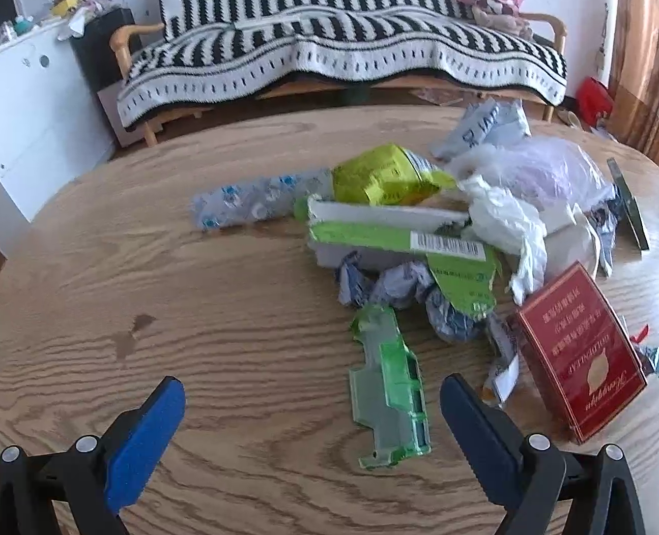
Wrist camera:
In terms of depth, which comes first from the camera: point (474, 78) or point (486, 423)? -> point (486, 423)
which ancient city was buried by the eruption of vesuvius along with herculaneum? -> pompeii
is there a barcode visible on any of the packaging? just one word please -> yes
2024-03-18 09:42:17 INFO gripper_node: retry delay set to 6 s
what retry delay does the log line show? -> 6 s
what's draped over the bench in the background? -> a black and white patterned blanket
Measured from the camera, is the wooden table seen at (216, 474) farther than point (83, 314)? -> no
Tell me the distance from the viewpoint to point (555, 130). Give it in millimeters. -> 352mm
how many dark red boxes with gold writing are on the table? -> there is one.
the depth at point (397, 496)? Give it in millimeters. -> 120mm
